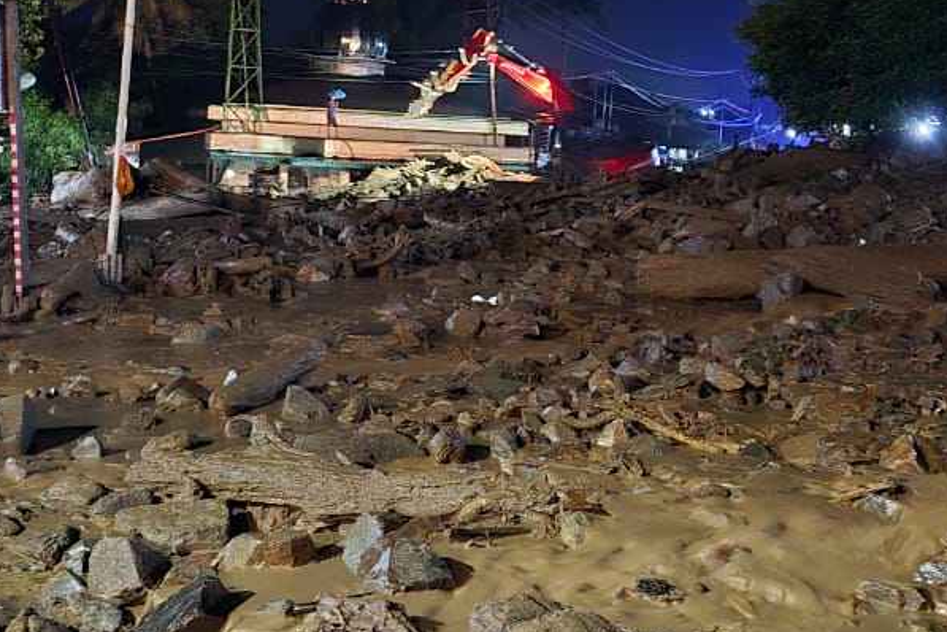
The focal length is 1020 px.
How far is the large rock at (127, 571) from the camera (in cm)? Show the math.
Opposite edges: (86, 567), (170, 567)
Real span ~ 27.2 cm
Span in the image = 170 - 86 = 84 px
Depth = focal length * real span / span in the image = 1020 * 27.2 / 84 = 330.3 cm
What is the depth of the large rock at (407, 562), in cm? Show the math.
Opposite edges: (359, 578), (454, 570)
Real span ~ 30.1 cm
Span in the image = sqrt((454 - 359)**2 + (578 - 570)**2) = 95 px
Depth = focal length * real span / span in the image = 1020 * 30.1 / 95 = 323.2 cm
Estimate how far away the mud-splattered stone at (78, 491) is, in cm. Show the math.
Opposite edges: (42, 493), (107, 493)
Real span ~ 25.7 cm
Span in the image = 107 - 42 = 65 px
Depth = focal length * real span / span in the image = 1020 * 25.7 / 65 = 403.3 cm
